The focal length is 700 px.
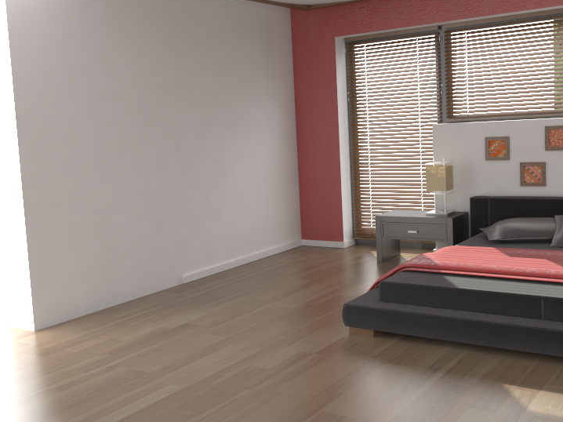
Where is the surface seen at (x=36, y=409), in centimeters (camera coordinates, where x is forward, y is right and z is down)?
(326, -117, 95)

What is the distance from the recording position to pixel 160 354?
4.00 m

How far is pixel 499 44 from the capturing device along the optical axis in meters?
6.20

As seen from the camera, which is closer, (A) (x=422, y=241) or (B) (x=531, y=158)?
(B) (x=531, y=158)

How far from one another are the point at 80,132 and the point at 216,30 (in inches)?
72.4

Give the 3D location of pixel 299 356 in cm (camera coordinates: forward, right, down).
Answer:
(388, 10, 80)

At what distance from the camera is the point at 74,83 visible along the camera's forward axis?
15.7 ft

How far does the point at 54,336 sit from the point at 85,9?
2296mm

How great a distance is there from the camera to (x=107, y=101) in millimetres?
5054

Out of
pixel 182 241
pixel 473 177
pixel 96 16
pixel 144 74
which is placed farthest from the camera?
pixel 473 177

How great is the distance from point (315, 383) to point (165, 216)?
2541 mm

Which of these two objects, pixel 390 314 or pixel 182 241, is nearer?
pixel 390 314

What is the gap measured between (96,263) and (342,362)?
2.13 m

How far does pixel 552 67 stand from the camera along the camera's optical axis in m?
6.04

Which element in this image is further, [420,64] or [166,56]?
[420,64]

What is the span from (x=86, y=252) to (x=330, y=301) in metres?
1.78

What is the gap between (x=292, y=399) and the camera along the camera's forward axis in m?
3.28

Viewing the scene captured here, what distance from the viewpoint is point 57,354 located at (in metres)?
4.06

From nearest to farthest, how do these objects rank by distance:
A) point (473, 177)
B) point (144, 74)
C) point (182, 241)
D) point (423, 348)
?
1. point (423, 348)
2. point (144, 74)
3. point (182, 241)
4. point (473, 177)

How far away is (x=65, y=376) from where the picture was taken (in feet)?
12.1

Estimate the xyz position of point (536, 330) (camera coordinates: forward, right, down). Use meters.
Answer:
(3.63, 1.29, 0.60)

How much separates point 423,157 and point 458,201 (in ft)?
2.24

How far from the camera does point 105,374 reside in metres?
3.71
